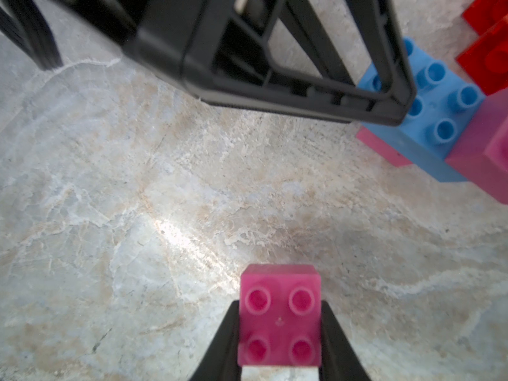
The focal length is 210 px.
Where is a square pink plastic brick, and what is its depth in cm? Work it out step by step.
Pixel: (280, 294)
Edges: (239, 315), (320, 315)
Span in the image = 320 − 239 = 81 px
True span ≈ 3.2 cm
Depth = focal length × true span / span in the image = 210 × 3.2 / 81 = 8.3 cm
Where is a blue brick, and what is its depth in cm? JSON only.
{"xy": [447, 102], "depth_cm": 9.2}
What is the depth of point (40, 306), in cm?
14.3
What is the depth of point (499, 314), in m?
0.128
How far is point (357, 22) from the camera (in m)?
0.072
